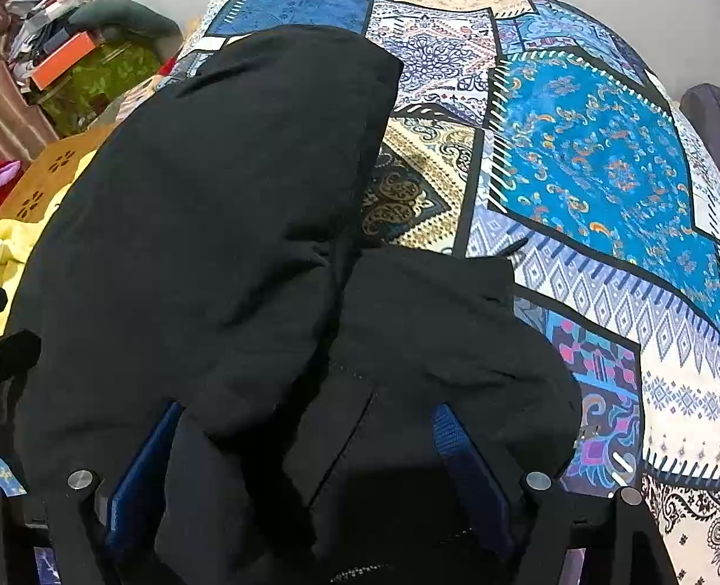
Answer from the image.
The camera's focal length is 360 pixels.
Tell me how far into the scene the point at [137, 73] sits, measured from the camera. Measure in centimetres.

110.4

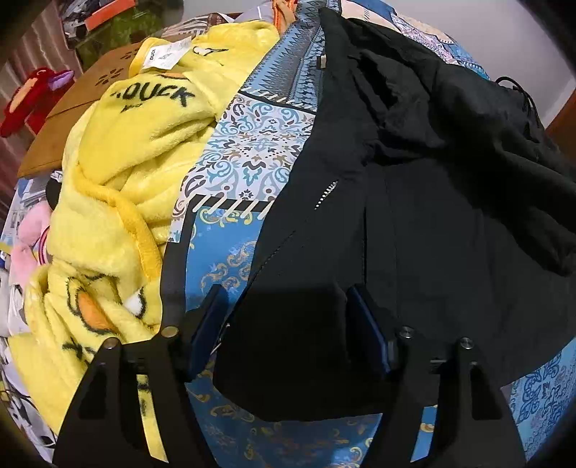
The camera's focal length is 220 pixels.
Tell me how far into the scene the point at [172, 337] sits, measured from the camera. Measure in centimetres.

6.7

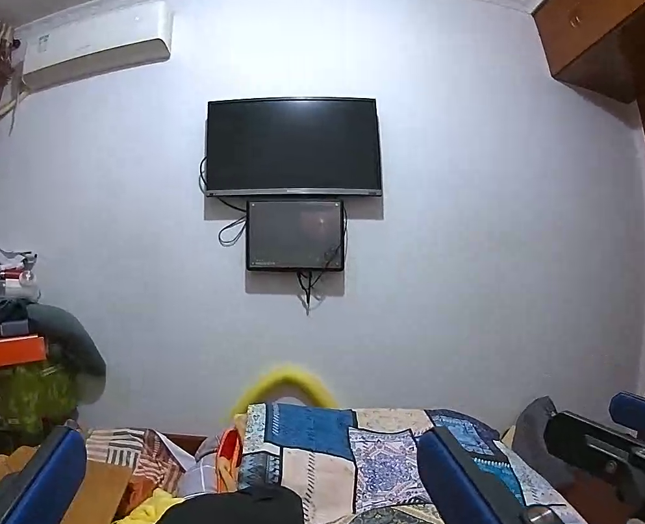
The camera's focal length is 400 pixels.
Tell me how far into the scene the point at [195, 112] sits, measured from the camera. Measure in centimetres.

165.5

